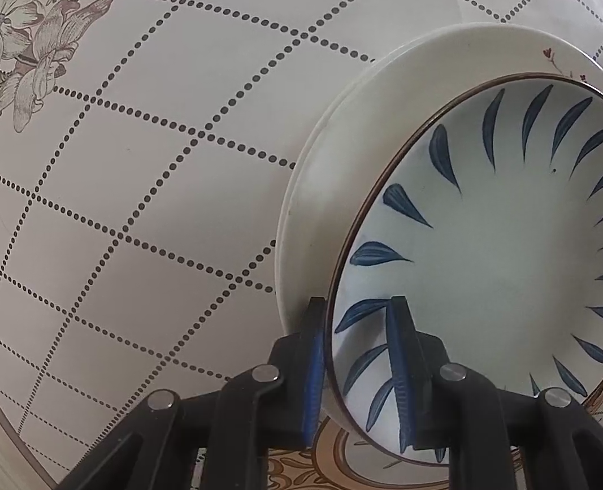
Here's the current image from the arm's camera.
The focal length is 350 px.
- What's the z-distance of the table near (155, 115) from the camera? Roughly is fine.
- Somewhere near 140 millimeters.
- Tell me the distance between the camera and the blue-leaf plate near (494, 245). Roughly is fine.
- Around 132 millimeters.
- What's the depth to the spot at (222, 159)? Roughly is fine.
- 146 millimeters, roughly.
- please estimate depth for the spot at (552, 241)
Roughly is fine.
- It's about 134 millimeters away.
